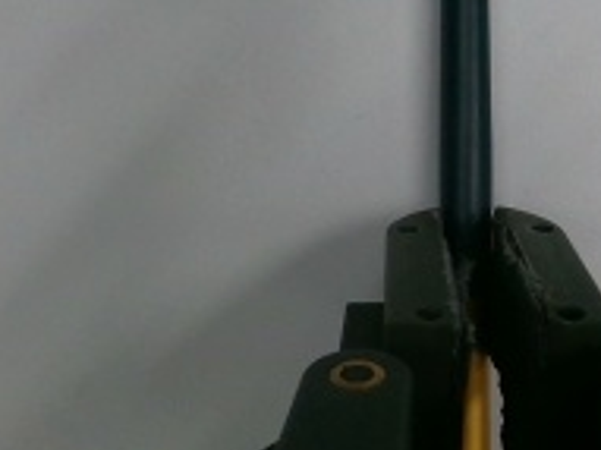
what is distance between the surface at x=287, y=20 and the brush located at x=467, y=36 30 mm or so.
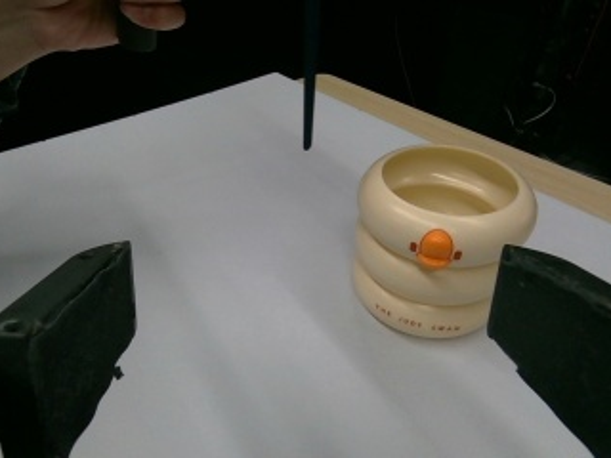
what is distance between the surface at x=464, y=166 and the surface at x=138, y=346 257 mm or so.
